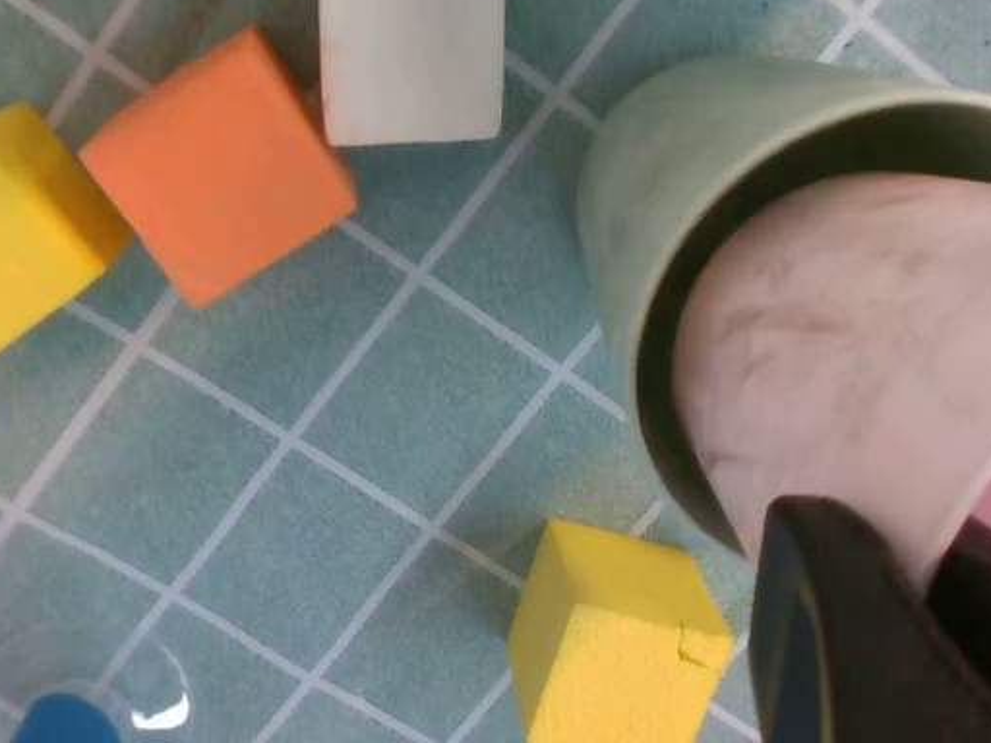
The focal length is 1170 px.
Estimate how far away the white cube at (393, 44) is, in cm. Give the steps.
True size ~ 3.3 cm
Endpoints: (321, 46), (504, 41)
Apparent size = sqrt((504 - 321)**2 + (46 - 41)**2) = 183 px
Depth = focal length * true size / apparent size = 1170 * 3.3 / 183 = 21.1 cm
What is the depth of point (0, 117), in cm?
21.8
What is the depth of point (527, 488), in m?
0.269
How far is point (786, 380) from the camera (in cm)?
12.8
